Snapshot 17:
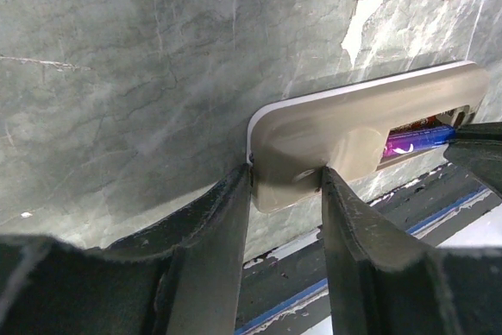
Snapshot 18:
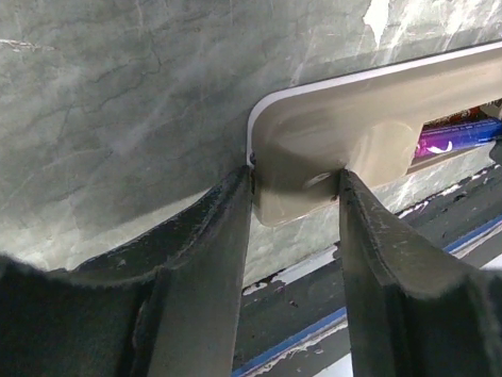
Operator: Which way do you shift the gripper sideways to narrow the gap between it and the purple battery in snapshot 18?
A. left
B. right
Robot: B
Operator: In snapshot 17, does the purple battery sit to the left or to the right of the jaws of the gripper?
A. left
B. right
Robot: B
